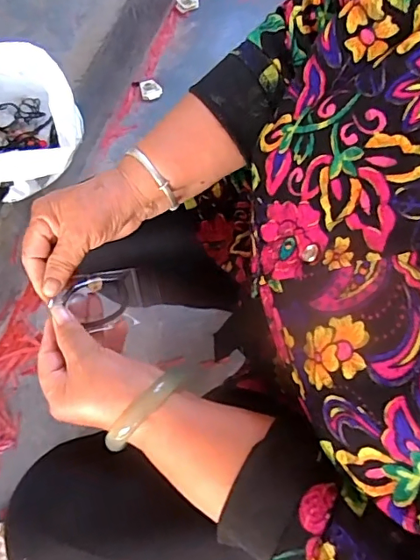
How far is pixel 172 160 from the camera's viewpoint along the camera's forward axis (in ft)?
1.306

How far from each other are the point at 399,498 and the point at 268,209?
0.590 feet

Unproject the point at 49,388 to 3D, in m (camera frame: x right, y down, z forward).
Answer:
(-0.120, 0.080, 0.371)

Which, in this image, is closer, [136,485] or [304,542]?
[304,542]

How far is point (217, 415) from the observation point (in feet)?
1.160

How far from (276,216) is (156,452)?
0.596 ft

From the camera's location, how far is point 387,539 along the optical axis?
0.305 m

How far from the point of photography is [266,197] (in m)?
0.338

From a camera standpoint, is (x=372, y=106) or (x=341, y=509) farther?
(x=341, y=509)

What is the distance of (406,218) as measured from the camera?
0.244 m

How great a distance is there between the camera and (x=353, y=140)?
0.265 metres

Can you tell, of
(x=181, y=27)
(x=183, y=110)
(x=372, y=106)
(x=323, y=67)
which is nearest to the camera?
(x=372, y=106)

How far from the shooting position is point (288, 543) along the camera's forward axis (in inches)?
12.57

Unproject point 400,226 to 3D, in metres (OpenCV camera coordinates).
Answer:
(0.093, -0.027, 0.246)

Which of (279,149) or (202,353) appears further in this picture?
(202,353)

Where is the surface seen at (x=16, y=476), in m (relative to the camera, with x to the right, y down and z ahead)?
(-0.312, 0.312, 0.808)

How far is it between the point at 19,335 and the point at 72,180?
0.308 m

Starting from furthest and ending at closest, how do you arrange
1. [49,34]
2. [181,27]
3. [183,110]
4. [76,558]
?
[181,27]
[49,34]
[183,110]
[76,558]

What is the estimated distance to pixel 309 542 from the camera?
315 mm

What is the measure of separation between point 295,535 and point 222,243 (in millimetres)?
258

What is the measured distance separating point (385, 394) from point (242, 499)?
0.398ft

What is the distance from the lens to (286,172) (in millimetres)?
312

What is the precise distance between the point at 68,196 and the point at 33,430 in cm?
56.8
